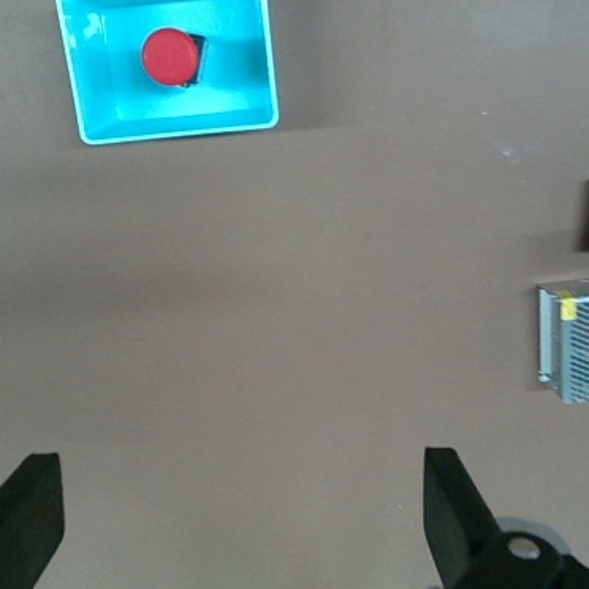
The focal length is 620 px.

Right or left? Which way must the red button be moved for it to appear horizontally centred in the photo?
Right.
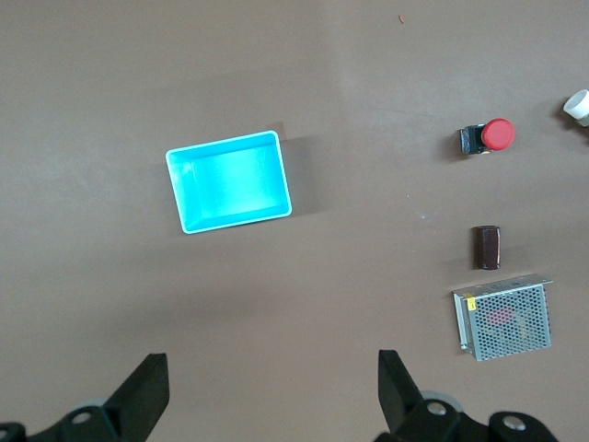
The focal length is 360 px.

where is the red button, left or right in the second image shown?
Right.
